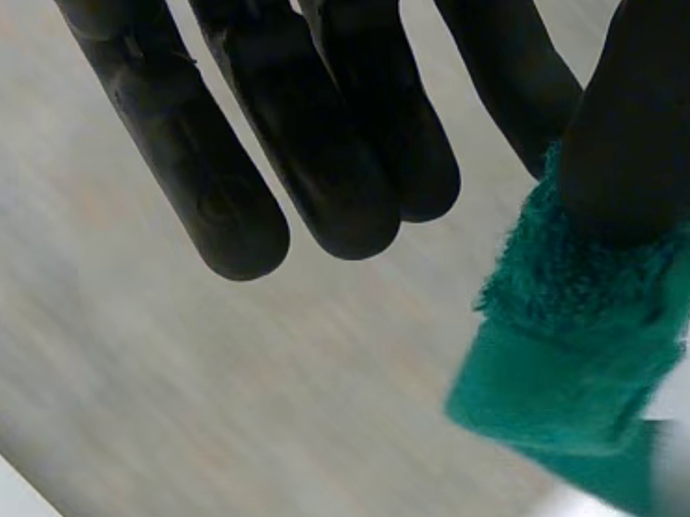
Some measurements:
Give me the range from the camera to the spot at pixel (80, 170).
Answer: Roughly 22.8 in from the viewpoint.
How far away does the spot at pixel (93, 253) sit from the point where this was shot?
Answer: It's 22.7 in away.
Depth to the spot at pixel (82, 62), please.
Answer: That's 22.9 in.
